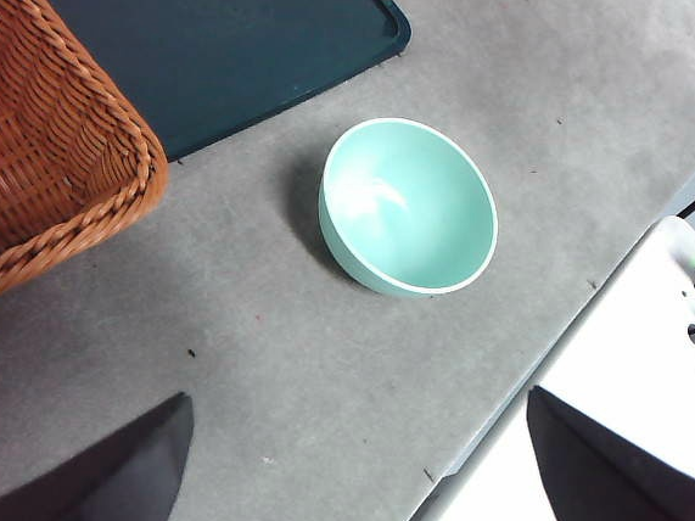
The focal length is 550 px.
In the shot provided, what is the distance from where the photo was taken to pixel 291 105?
401 mm

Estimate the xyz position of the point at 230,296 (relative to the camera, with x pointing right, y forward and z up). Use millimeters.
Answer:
(-69, 330, -21)

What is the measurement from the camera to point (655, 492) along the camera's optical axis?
77mm

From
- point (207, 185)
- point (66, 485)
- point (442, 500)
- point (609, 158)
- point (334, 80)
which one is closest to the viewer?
point (66, 485)

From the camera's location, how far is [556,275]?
1.432 ft

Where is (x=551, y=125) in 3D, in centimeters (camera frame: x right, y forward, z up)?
(18.7, 50.4, 12.3)

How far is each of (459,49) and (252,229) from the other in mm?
273

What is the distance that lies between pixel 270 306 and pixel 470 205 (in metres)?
0.15

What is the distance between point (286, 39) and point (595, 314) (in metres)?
0.32

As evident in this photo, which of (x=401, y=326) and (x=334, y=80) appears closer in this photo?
(x=401, y=326)

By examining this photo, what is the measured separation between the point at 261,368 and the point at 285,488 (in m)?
0.07

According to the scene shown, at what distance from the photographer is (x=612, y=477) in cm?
8.4

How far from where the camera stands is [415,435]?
13.38 inches

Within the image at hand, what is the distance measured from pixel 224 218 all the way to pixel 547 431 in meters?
0.27

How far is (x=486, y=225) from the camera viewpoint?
361 millimetres

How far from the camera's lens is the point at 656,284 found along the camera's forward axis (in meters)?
0.47

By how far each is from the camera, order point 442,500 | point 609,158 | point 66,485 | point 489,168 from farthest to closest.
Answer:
1. point 609,158
2. point 489,168
3. point 442,500
4. point 66,485

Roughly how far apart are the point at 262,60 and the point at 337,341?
0.21m

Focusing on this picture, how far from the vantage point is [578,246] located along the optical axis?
458 millimetres

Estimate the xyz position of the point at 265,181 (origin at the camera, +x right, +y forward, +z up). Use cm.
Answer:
(-5.4, 37.0, 5.2)

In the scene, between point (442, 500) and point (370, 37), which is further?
point (370, 37)

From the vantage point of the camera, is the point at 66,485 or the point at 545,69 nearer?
the point at 66,485

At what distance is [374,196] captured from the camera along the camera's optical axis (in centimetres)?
40.1
